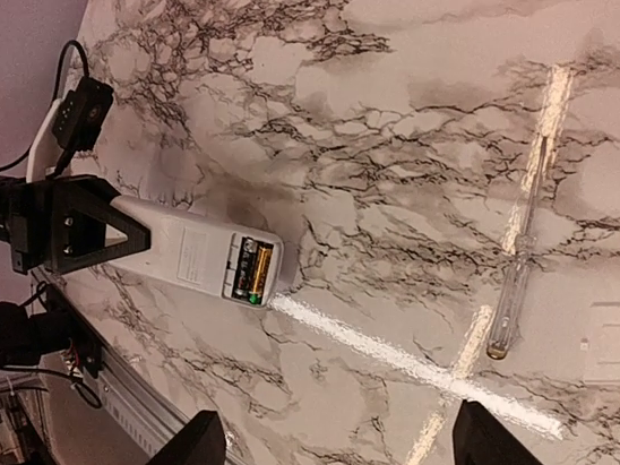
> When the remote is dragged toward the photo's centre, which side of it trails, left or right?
left
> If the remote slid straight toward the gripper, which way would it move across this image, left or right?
right
